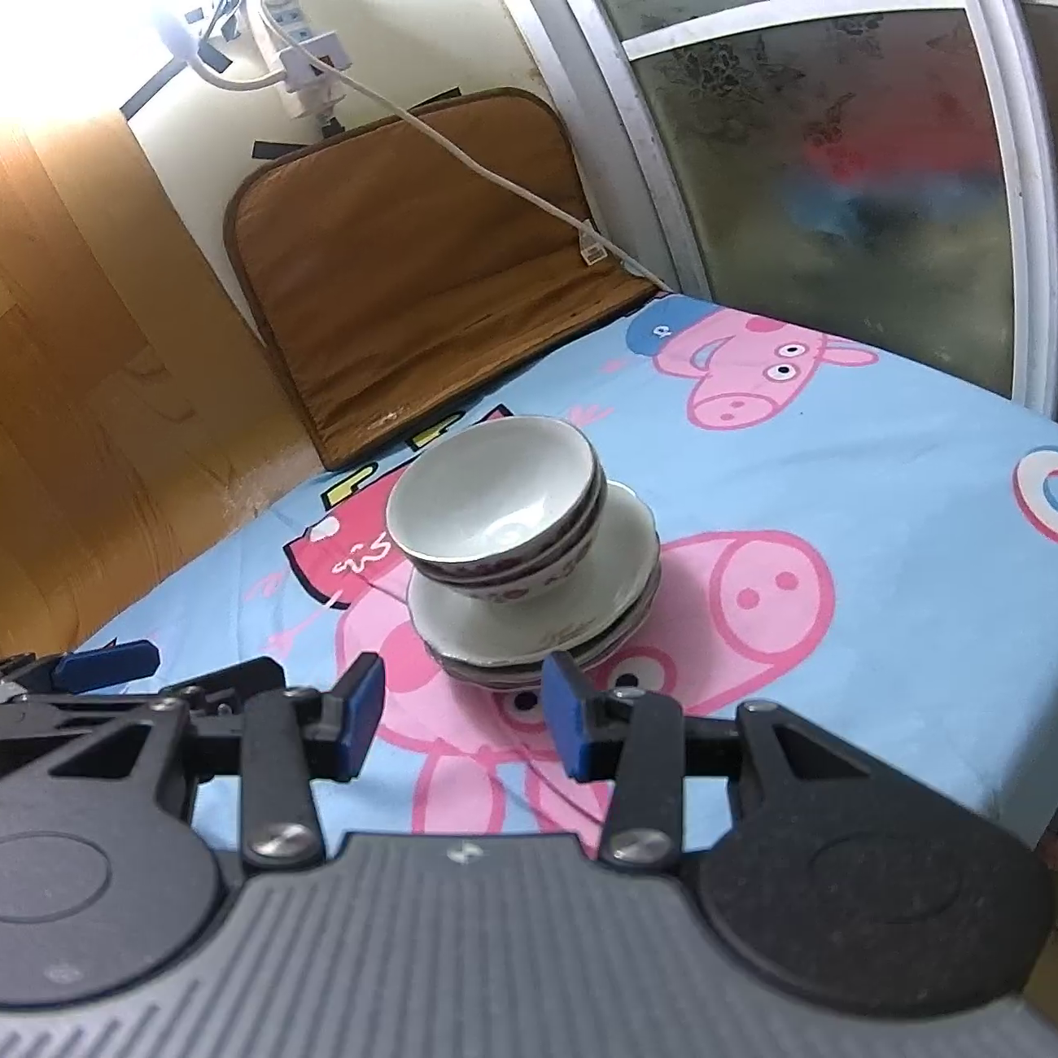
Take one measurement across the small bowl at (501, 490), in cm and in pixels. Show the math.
True span ≈ 9.0 cm
Edges: (395, 542), (594, 452)
Span in the image = √((594 − 395)² + (542 − 452)²) = 218 px
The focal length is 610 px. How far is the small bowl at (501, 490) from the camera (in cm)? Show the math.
Depth = focal length × true span ÷ span in the image = 610 × 9.0 ÷ 218 = 25.2 cm
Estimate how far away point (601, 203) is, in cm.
62.4
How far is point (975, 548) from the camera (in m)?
0.200
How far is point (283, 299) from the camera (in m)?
0.538
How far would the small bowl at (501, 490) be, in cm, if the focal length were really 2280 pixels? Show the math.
Depth = focal length × true span ÷ span in the image = 2280 × 9.0 ÷ 218 = 94.1 cm
